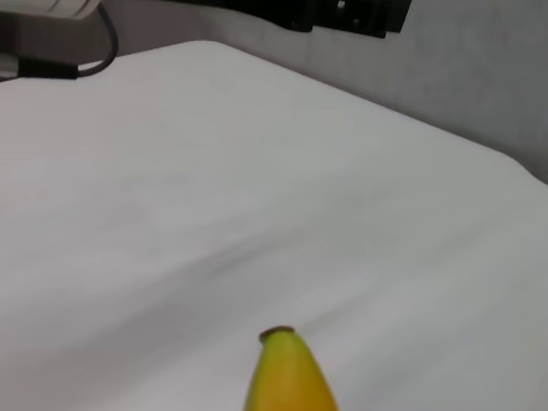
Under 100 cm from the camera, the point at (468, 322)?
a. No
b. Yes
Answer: b
